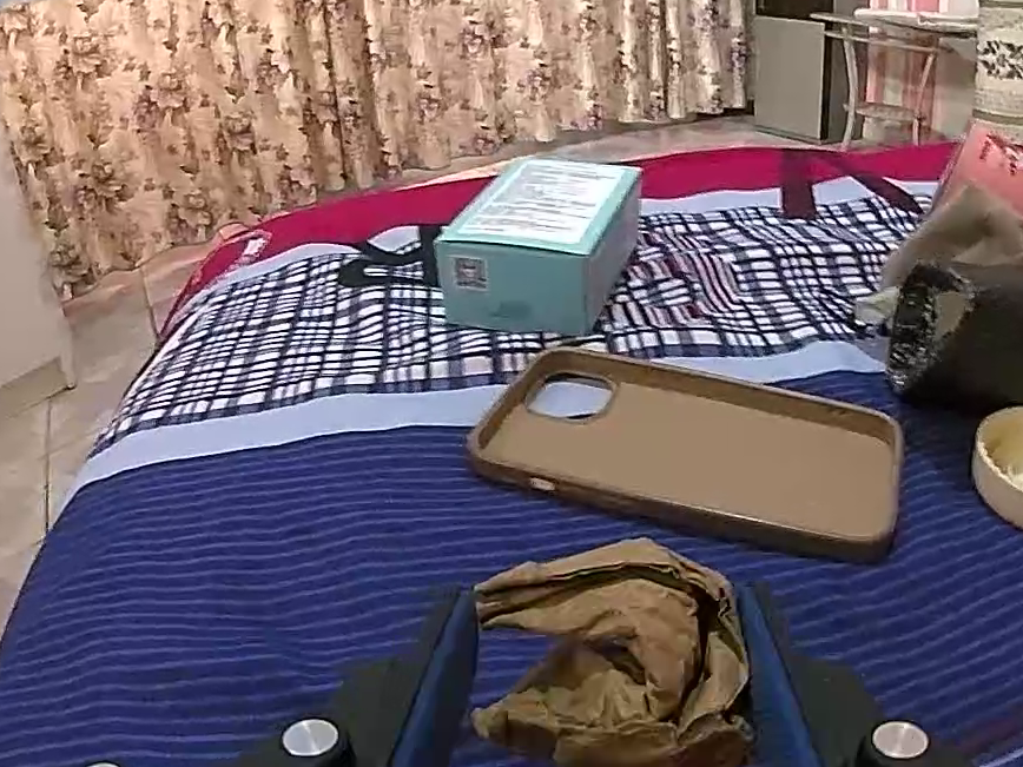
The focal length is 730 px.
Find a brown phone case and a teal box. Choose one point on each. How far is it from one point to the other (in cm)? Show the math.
Brown phone case: at (692, 453), depth ~ 25.8 cm
Teal box: at (545, 246), depth ~ 30.4 cm
Offset across the image ~ 10.2 cm
Depth offset = 30.4 - 25.8 = 4.6 cm
Straight-line distance = sqrt(offset across the image**2 + depth offset**2) = sqrt(10.2**2 + 4.6**2) = 11.2 cm
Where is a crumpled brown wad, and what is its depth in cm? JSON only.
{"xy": [621, 676], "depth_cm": 11.2}
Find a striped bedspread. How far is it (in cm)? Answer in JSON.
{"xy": [226, 547], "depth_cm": 21.9}
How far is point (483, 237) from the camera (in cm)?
31.0
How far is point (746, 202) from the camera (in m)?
0.437
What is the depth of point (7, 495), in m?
1.076
